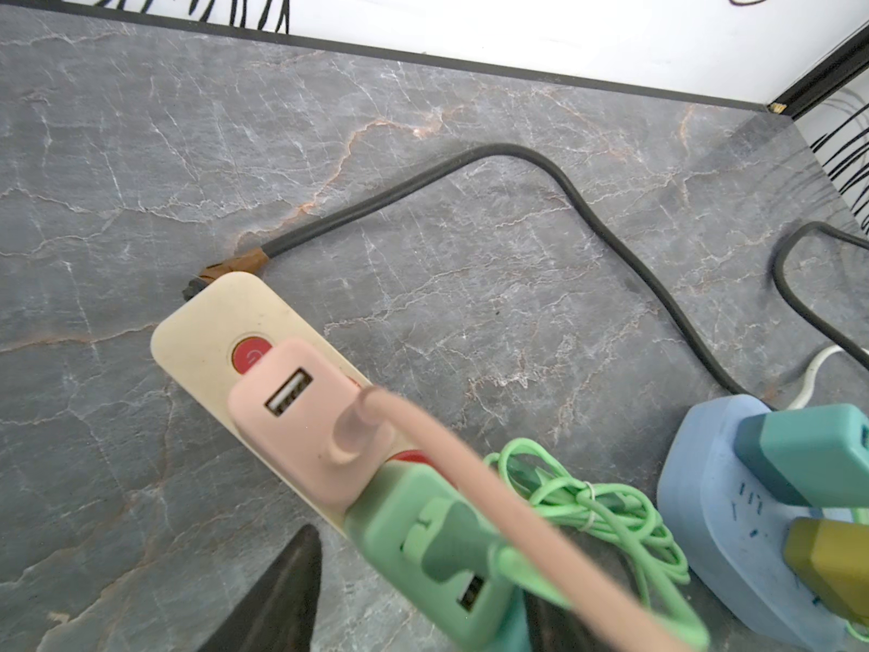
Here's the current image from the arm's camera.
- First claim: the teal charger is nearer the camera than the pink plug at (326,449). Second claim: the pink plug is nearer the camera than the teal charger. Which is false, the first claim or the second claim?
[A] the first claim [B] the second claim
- A
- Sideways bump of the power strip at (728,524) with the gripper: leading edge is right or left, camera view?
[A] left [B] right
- B
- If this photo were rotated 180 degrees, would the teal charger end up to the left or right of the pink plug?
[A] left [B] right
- A
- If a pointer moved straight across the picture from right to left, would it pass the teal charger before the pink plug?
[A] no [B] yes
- B
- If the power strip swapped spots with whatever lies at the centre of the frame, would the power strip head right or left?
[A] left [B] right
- A
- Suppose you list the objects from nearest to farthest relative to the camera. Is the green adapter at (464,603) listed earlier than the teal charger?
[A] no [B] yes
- B
